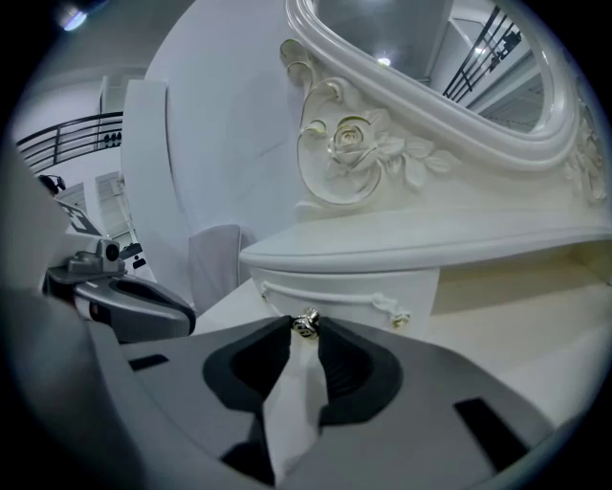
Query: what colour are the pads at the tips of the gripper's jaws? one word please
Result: black
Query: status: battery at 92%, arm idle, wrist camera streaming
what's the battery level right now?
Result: 92%
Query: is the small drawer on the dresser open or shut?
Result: it looks shut
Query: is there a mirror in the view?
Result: yes, there is
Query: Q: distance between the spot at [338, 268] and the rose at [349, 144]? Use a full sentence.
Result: A string stretched from the spot at [338, 268] to the rose at [349, 144] would measure 15.0 centimetres.
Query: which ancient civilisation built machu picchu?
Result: machu picchu was built by the inca in the 15th century.
